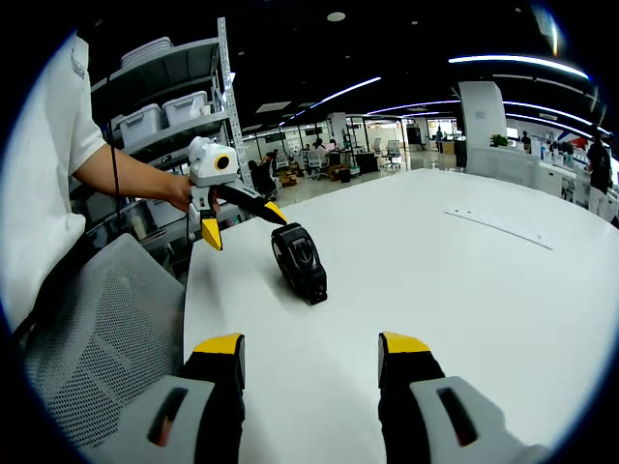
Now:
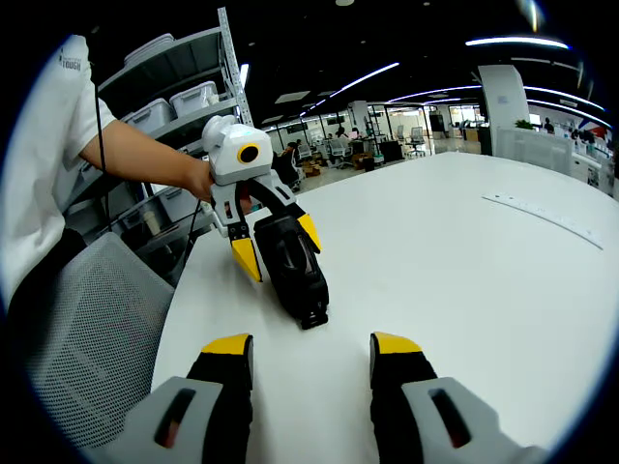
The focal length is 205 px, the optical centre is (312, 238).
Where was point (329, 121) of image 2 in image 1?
[307, 131]
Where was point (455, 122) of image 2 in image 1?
[432, 135]
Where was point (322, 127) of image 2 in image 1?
[300, 137]
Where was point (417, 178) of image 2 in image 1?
[389, 195]
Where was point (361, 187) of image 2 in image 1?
[336, 203]
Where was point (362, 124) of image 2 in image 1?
[339, 136]
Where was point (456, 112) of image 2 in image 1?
[434, 125]
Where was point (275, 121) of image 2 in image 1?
[254, 129]
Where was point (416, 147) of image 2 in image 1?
[392, 159]
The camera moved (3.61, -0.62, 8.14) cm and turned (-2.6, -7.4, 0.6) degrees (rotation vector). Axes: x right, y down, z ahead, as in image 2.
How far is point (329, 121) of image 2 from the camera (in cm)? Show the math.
Same point in image 1: (307, 131)
Lens distortion: too large to triangulate
Estimated depth ~ 512.8 cm
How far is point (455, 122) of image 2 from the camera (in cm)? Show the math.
Same point in image 1: (432, 135)
Lens distortion: too large to triangulate
Estimated depth ~ 415.9 cm
